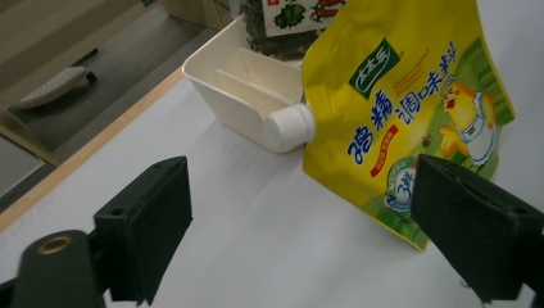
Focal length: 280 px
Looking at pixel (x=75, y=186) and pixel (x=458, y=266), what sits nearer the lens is pixel (x=458, y=266).
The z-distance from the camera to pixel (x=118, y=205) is 6.6 centimetres.
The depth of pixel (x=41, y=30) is 107.0 centimetres.
